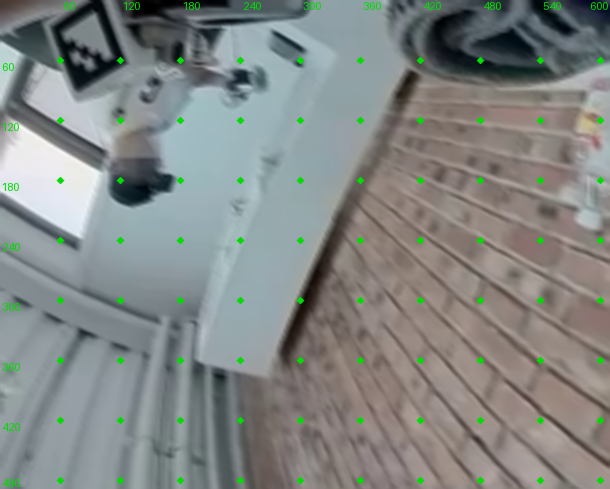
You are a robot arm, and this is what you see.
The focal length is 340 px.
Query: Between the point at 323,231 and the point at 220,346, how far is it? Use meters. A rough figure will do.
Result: 0.56
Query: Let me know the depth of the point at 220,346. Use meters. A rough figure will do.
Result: 1.38
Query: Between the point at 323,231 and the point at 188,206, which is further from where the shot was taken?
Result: point at 188,206
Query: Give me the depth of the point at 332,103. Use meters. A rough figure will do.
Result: 1.09
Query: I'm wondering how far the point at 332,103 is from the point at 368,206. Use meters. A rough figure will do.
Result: 0.36
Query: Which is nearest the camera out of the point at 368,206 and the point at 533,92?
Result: point at 533,92
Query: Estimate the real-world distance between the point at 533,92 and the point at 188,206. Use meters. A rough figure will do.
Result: 2.21
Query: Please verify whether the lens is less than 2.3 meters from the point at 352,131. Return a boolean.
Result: True
